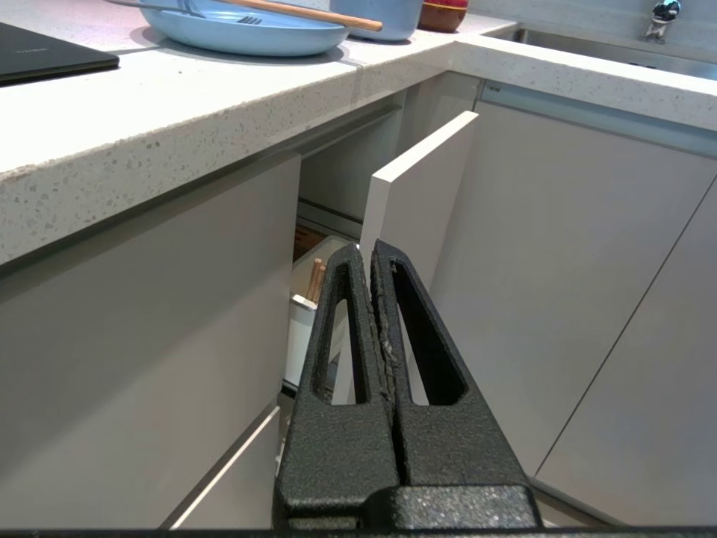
Query: Let me know the depth of point (42, 427).
Result: 28.9 centimeters
Query: Determine whether point (196, 447) is positioned farther from the camera than point (50, 34). Write 1 for yes and 0 for no.
Result: 1
Query: Looking at this photo, what's the depth of point (594, 457)?
Result: 91.1 centimeters
Query: Is it more than 20 centimeters from the camera to point (312, 87)? Write 1 for yes and 0 for no.
Result: 1
Query: How far is point (166, 182) from me, looking through this camera?
Result: 28.0 centimeters
Query: How far does the camera sit from point (356, 190)?
Result: 78.0 centimeters
